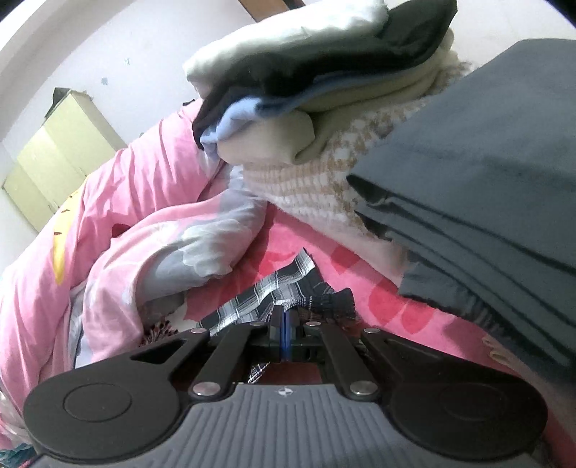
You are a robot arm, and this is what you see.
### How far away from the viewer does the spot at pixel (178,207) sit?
390 mm

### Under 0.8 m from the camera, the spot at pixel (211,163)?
Yes

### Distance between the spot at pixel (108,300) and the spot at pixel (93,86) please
2388 mm

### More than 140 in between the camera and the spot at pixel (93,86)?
No

